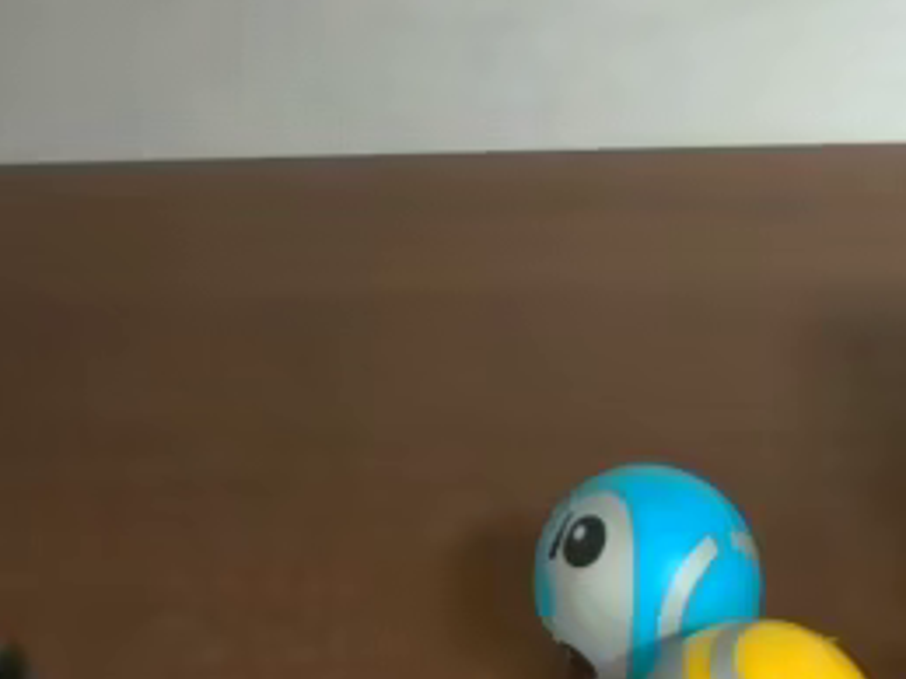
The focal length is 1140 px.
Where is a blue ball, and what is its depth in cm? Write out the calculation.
Location: (648, 561)
Edges: (547, 623), (736, 509)
Size in pixels = √((736 - 547)² + (623 - 509)²) = 221 px
Actual size ≈ 5.6 cm
Distance from the camera = focal length · actual size / size in pixels = 1140 · 5.6 / 221 = 28.9 cm
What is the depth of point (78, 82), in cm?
61.3
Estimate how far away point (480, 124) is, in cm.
62.2
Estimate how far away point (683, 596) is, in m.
0.27
